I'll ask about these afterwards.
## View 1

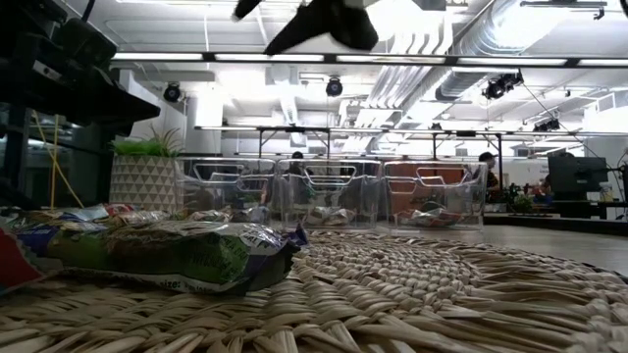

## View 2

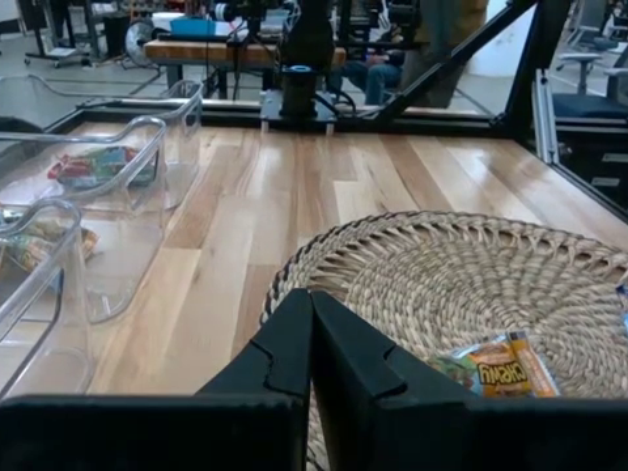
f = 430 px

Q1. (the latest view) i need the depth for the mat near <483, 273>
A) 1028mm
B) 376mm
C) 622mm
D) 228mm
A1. B

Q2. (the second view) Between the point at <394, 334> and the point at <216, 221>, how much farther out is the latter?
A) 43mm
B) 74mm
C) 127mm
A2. C

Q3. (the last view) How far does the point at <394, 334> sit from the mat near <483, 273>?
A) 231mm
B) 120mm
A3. B

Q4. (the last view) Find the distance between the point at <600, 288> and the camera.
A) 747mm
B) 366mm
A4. B

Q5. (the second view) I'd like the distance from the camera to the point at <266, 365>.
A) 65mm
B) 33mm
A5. A

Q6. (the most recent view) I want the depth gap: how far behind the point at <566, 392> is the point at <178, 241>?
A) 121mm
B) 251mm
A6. A

